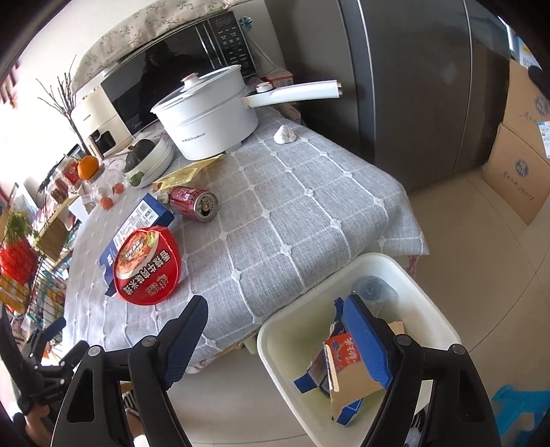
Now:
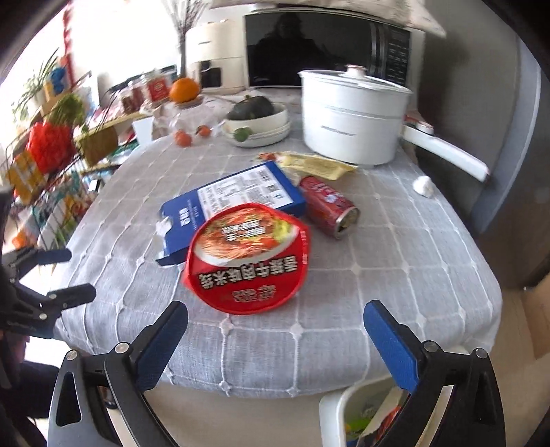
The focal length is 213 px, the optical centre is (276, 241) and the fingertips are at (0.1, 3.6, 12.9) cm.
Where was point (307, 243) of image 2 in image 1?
[166, 238]
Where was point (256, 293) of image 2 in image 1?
[157, 284]
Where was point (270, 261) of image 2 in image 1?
[152, 260]
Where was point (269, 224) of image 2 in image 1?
[144, 238]
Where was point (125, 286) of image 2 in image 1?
[102, 323]
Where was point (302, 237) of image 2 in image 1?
[161, 236]
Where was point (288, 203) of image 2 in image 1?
[156, 218]
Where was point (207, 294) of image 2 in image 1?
[133, 298]
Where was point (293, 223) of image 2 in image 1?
[156, 230]
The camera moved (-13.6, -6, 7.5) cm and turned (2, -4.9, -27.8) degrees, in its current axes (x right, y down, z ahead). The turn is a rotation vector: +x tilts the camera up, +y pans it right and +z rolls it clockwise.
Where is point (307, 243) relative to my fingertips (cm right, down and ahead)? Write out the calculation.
Match in image 1: (166, 238)
Lens distortion: too large to triangulate
Depth by eye: about 19.2 cm
Right of the camera = (x - centre x) * depth / focal length = (307 - 276) * 19.2 / 213 = 2.8 cm
Down from the camera = (y - centre y) * depth / focal length = (243 - 241) * 19.2 / 213 = 0.2 cm
From the fingertips = (right, down, depth) - fingertips = (2.8, 0.2, 19.2) - (0.1, 3.6, 12.9) = (2.7, -3.4, 6.3) cm
If I closed now, would that point be between the fingertips? no
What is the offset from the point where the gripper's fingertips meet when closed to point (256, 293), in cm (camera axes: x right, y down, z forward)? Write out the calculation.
Match in image 1: (157, 284)
Lens distortion: too large to triangulate
Depth by eye: about 19.7 cm
Right of the camera = (x - centre x) * depth / focal length = (256 - 276) * 19.7 / 213 = -1.8 cm
Down from the camera = (y - centre y) * depth / focal length = (293 - 241) * 19.7 / 213 = 4.8 cm
From the fingertips = (right, down, depth) - fingertips = (-1.8, 4.8, 19.7) - (0.1, 3.6, 12.9) = (-1.9, 1.2, 6.8) cm
If I closed now, would that point be between the fingertips? no
